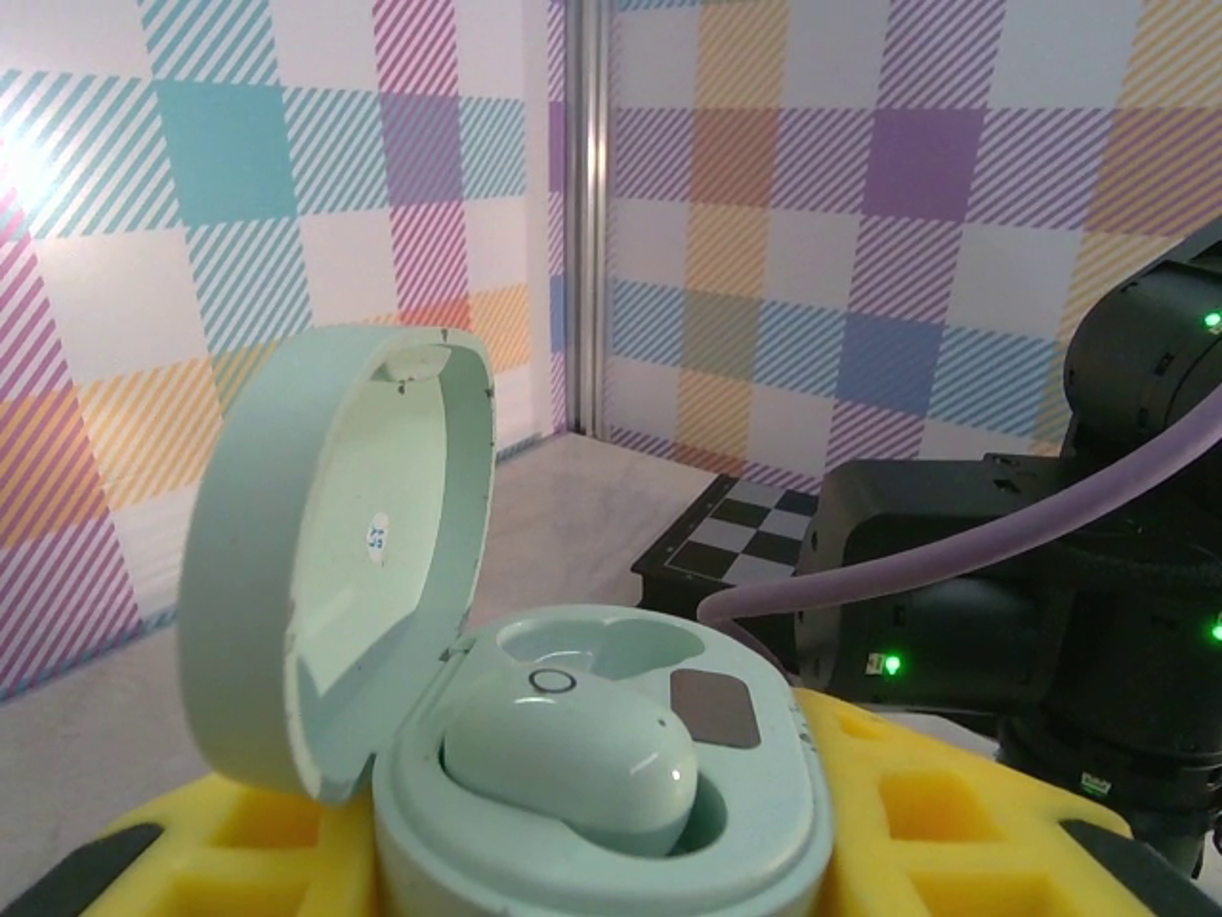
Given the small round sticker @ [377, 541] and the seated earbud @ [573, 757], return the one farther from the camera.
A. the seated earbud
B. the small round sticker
B
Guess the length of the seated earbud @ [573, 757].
0.8 inches
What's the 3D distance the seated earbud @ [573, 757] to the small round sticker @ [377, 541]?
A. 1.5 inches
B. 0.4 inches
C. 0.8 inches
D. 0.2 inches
A
